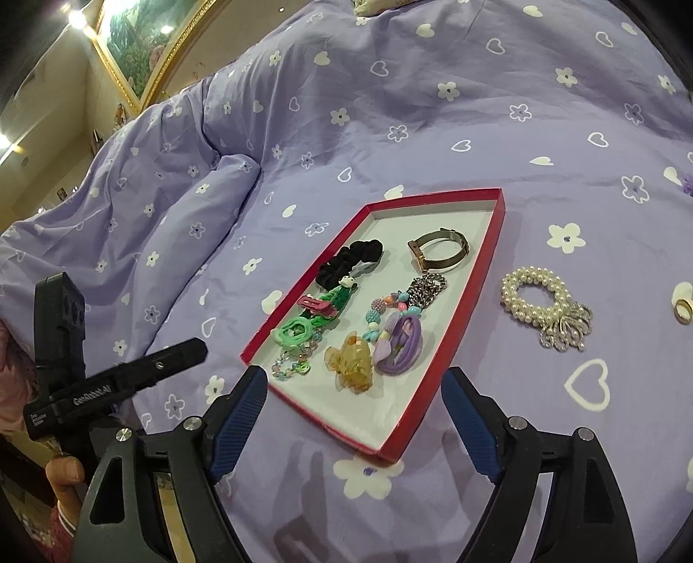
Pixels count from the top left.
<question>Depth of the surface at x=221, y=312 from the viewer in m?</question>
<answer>About 0.419 m</answer>
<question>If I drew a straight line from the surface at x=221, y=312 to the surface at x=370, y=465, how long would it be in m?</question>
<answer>About 0.370 m</answer>
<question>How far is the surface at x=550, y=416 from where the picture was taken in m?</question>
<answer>About 0.117 m</answer>
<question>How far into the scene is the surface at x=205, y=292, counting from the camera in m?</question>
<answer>About 0.511 m</answer>
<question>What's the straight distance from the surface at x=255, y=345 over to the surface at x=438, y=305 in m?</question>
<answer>About 0.208 m</answer>
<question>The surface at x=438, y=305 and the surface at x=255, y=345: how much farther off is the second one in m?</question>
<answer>About 0.070 m</answer>
